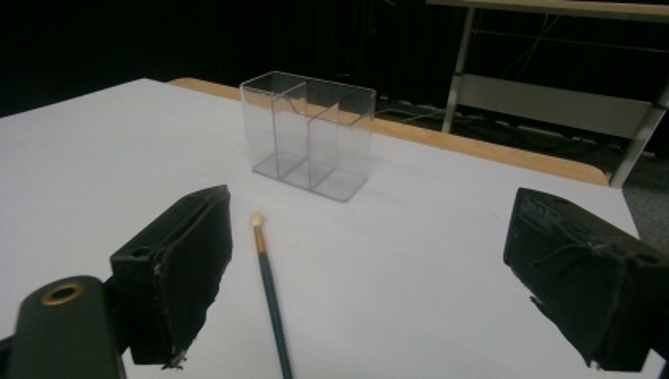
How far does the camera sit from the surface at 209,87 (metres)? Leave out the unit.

0.702

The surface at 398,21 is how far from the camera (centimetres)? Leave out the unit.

204.8

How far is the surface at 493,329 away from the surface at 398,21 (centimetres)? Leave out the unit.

214.0

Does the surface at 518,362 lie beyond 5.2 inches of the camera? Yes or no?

Yes

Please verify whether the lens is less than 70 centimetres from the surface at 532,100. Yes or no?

No

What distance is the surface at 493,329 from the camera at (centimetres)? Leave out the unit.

23.3

